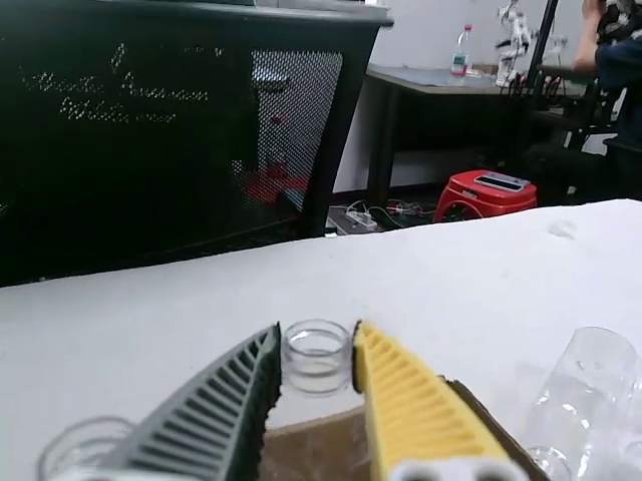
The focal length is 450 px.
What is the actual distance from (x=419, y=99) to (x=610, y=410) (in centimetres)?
191.8

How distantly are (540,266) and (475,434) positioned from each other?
1.213 ft

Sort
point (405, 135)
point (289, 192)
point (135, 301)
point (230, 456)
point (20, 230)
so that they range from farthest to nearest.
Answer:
point (405, 135) → point (289, 192) → point (20, 230) → point (135, 301) → point (230, 456)

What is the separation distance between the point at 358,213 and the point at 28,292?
6.132 ft

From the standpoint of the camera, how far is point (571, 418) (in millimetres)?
252

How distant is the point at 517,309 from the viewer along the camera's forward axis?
344mm

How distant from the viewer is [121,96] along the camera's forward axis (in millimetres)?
425

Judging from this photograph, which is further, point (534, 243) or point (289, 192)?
point (289, 192)

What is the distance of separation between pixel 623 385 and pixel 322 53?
374mm

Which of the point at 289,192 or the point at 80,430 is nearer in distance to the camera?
the point at 80,430

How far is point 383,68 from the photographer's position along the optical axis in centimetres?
197.6

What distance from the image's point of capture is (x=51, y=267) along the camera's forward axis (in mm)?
519

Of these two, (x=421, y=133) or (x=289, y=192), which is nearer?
(x=289, y=192)

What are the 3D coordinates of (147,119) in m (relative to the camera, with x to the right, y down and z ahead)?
(-0.173, -0.121, 0.450)

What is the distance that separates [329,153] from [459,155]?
6.297 feet

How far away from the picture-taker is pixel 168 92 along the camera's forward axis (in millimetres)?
435

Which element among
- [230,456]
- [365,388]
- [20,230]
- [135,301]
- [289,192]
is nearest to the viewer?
[230,456]

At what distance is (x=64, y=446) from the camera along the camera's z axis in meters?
0.218

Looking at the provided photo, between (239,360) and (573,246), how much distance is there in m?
0.438

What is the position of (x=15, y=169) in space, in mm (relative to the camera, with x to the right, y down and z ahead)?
(-300, -70, 444)

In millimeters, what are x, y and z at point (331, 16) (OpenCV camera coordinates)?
(8, -205, 414)

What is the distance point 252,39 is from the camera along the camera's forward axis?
41.1 cm

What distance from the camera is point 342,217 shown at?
2101mm
